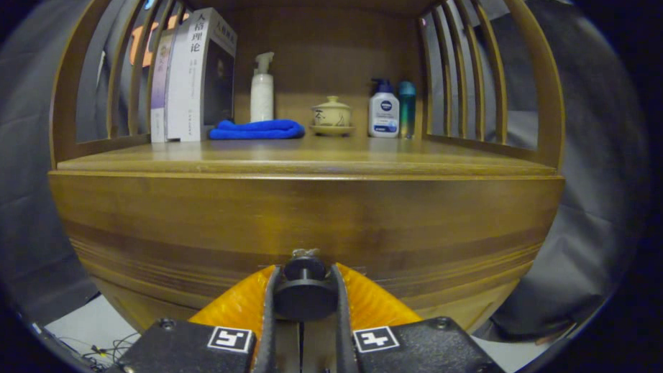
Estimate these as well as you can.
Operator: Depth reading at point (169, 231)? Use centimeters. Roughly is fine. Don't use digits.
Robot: fifteen centimetres
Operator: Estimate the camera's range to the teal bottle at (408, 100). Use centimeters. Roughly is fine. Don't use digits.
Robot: forty-eight centimetres
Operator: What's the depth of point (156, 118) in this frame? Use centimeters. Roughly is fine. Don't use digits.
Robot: thirty-one centimetres
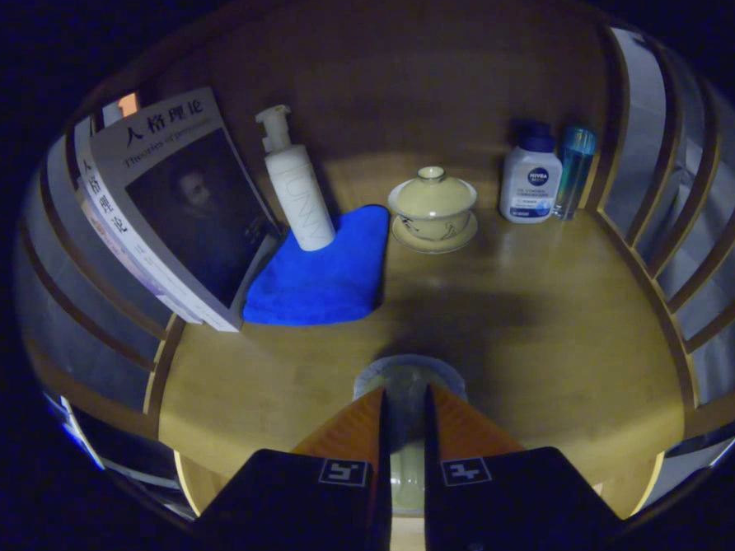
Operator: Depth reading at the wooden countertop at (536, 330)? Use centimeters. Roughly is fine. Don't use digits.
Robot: seventeen centimetres
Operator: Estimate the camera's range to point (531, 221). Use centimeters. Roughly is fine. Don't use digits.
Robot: twenty-four centimetres
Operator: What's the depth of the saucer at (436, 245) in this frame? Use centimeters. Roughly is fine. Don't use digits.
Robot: twenty-four centimetres
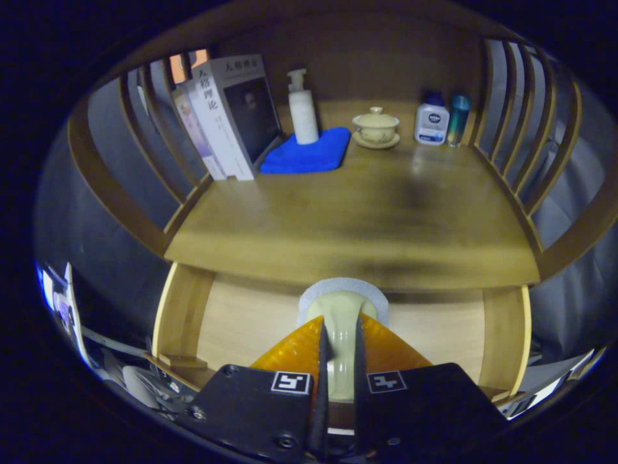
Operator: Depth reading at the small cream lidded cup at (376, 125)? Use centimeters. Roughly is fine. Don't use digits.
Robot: twenty-eight centimetres
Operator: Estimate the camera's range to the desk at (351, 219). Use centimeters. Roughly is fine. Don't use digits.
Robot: twenty-four centimetres
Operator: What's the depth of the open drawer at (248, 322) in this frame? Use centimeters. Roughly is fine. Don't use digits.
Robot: thirty-one centimetres
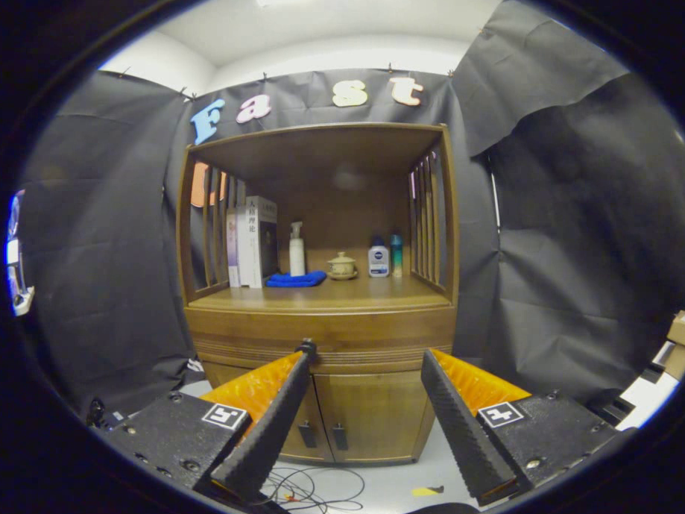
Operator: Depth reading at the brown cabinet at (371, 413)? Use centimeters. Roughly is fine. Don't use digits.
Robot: forty-three centimetres
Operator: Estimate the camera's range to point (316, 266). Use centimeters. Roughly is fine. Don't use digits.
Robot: eighty-three centimetres
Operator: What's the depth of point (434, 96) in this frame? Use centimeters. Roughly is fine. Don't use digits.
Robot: ninety-eight centimetres
